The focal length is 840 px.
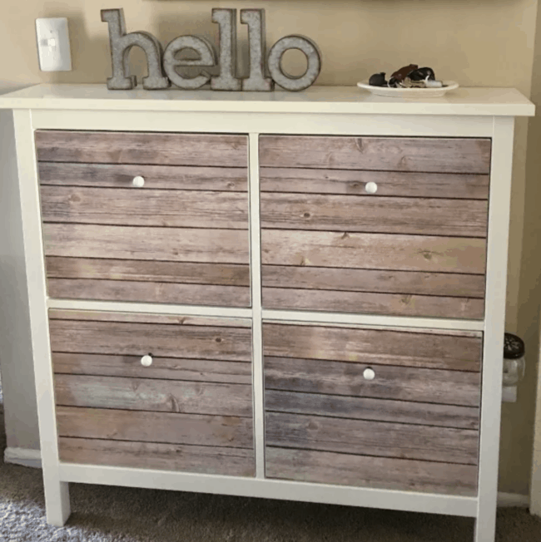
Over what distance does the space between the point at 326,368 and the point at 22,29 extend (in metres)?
1.20

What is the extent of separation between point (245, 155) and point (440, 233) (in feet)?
1.49

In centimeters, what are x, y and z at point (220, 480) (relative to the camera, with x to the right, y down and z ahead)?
(-12, 51, 205)

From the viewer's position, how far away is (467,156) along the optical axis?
5.74 ft

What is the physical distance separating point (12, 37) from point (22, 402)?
3.40 ft

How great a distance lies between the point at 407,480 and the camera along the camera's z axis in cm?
196

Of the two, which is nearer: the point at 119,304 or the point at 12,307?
the point at 119,304

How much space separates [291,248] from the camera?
1867 mm

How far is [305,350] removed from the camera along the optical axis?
1928mm

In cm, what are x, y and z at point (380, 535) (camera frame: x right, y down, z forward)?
(28, 67, 212)

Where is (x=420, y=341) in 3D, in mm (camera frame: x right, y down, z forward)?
(334, 156, 1870)

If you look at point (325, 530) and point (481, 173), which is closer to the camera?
point (481, 173)

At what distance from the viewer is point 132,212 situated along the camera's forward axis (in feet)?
6.30

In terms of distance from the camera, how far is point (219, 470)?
80.7 inches

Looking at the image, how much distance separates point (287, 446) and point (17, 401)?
3.03 ft

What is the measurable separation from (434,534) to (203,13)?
1.44 metres

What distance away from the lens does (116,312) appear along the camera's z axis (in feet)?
6.54

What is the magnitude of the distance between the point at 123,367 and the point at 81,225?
354 millimetres

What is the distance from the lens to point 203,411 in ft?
6.61

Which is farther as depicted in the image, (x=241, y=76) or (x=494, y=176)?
(x=241, y=76)

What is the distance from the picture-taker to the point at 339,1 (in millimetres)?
2041
